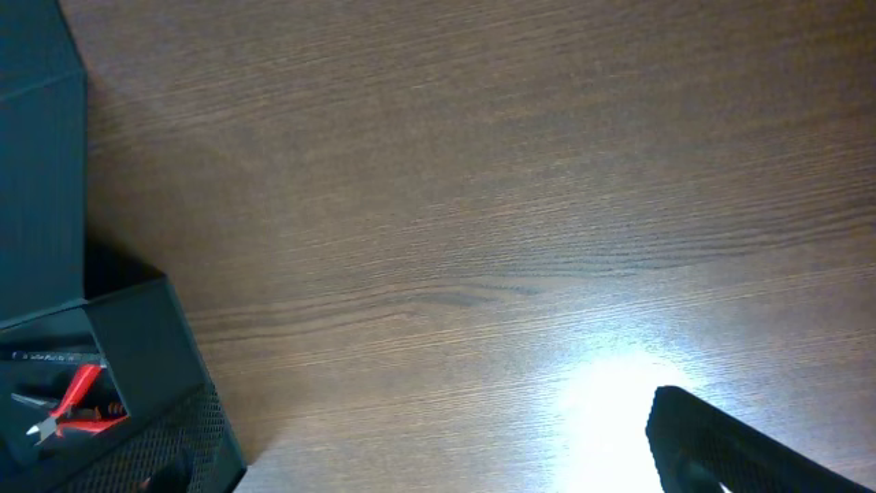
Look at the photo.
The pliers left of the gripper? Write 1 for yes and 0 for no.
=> 1
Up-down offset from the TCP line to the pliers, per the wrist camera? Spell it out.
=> Down two hundred three millimetres
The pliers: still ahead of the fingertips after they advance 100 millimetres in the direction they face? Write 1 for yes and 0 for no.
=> 1
